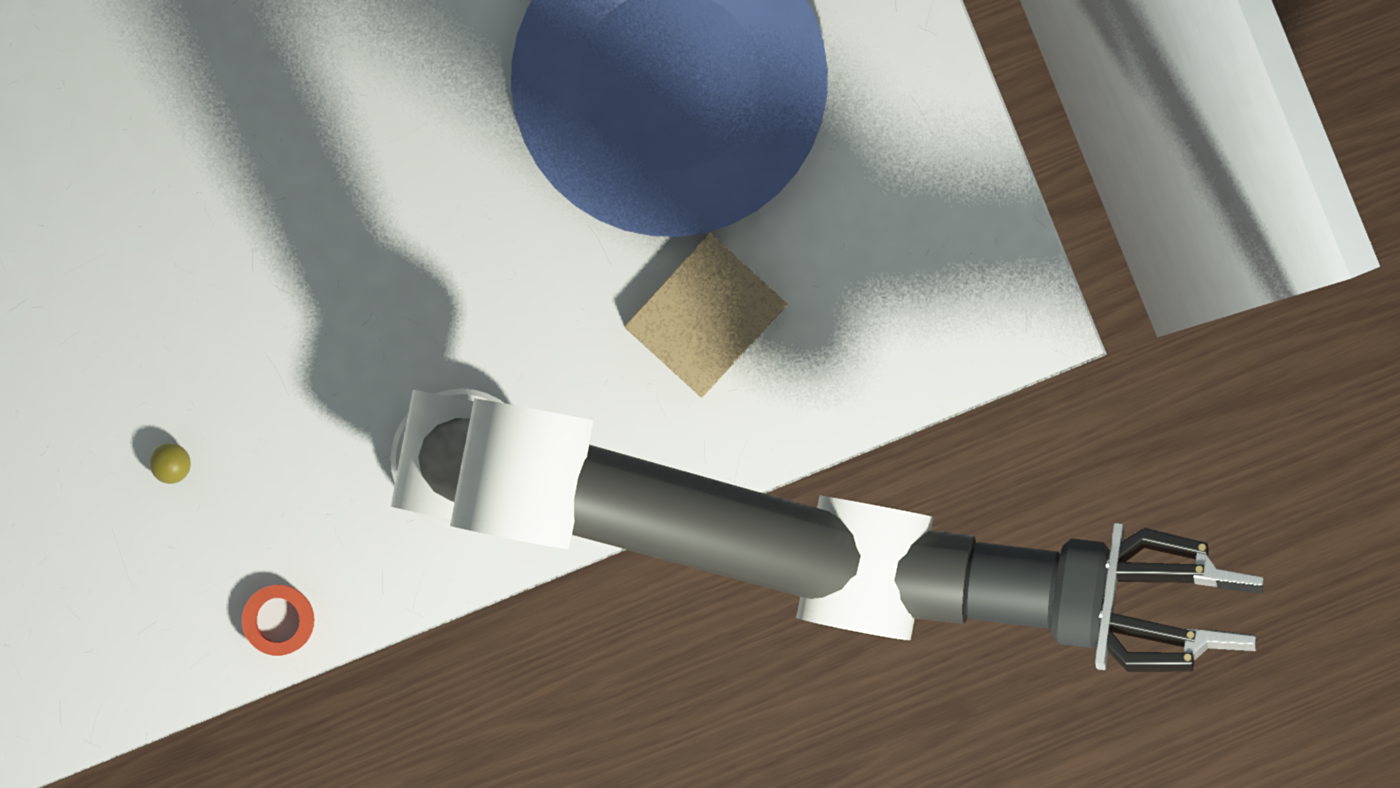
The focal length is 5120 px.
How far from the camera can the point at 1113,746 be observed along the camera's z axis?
4.62 m

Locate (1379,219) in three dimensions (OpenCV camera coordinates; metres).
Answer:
(0.613, -0.158, 4.626)

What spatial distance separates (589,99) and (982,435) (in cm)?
102.7

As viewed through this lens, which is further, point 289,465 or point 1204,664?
point 1204,664

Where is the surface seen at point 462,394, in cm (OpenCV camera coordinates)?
(-16.9, 0.0, 364.8)

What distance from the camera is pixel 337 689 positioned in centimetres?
461.7

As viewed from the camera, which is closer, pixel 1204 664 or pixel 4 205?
pixel 4 205

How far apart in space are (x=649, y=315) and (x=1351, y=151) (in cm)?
116.5

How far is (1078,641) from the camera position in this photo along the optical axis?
336.0cm

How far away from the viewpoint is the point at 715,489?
3.31 meters

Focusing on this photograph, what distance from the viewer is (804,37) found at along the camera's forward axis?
367.3 centimetres

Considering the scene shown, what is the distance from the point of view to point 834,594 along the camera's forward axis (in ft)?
11.05

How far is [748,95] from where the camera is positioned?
12.084 ft

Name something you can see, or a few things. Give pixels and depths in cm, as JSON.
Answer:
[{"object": "ball", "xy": [170, 463], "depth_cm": 365.2}]

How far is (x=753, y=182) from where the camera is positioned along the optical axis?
12.048ft

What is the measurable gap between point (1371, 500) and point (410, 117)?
1274 millimetres

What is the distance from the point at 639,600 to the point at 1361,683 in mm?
655
